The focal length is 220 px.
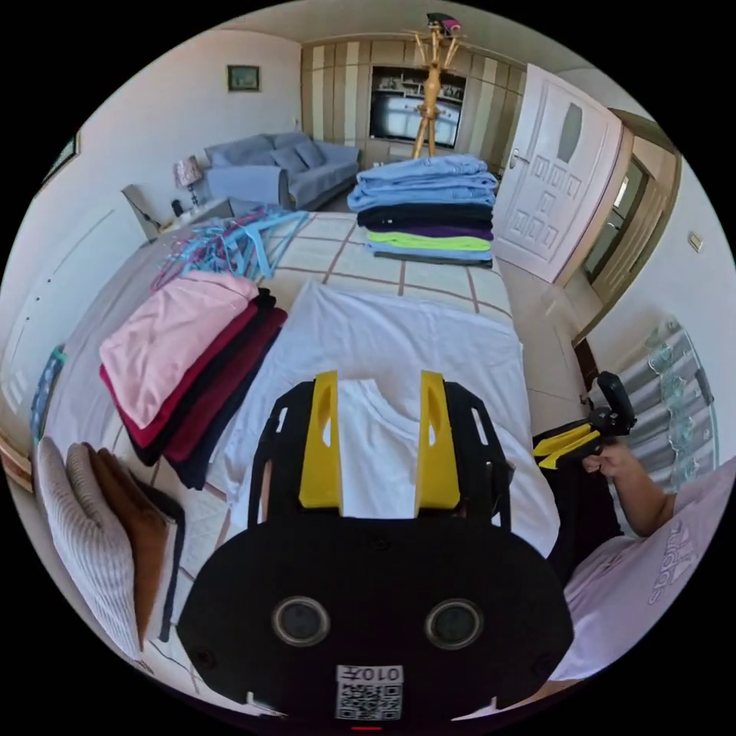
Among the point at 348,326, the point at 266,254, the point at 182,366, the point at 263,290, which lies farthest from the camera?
the point at 266,254

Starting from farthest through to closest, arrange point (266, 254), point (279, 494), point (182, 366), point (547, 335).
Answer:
point (547, 335)
point (266, 254)
point (182, 366)
point (279, 494)

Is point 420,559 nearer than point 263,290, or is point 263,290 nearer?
point 420,559

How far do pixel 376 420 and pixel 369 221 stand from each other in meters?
0.487

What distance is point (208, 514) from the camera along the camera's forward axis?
0.814 ft

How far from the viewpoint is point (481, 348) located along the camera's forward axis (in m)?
0.419

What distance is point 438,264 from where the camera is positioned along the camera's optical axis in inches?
22.15

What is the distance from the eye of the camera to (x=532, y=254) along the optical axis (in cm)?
146.5

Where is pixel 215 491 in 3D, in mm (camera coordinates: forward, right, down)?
(268, -254, 190)

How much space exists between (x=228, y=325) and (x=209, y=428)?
0.528ft

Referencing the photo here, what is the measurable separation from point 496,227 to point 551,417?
160.0 cm

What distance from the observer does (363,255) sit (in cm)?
56.8

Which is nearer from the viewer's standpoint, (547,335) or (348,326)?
(348,326)

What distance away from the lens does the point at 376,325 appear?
1.433 ft

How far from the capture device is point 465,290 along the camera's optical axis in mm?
510

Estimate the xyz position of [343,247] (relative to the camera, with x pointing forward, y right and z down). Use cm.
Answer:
(58.9, -8.2, -39.1)

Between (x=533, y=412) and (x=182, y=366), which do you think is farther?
(x=533, y=412)

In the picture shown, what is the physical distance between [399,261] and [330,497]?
63.1 cm

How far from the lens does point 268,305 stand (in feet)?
1.095

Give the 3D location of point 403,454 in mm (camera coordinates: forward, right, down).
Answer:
(309, 50, 118)

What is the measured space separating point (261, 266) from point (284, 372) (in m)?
0.369

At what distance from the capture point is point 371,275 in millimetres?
524

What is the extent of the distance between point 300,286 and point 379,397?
0.353m
